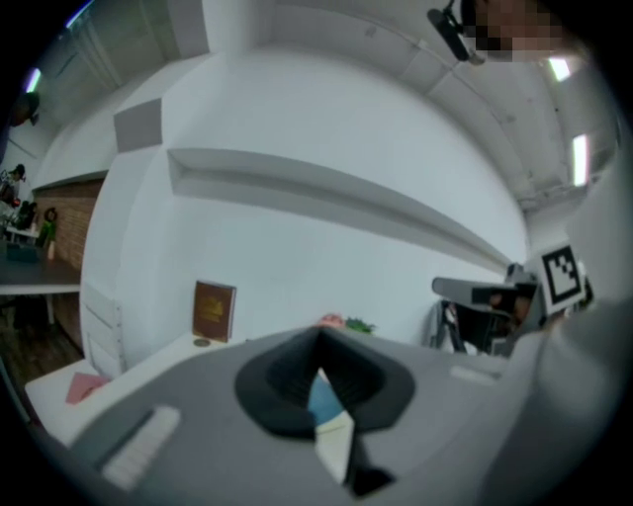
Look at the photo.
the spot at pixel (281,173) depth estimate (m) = 0.571
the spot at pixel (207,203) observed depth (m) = 0.547
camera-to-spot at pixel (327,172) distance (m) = 0.531
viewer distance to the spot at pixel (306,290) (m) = 0.600
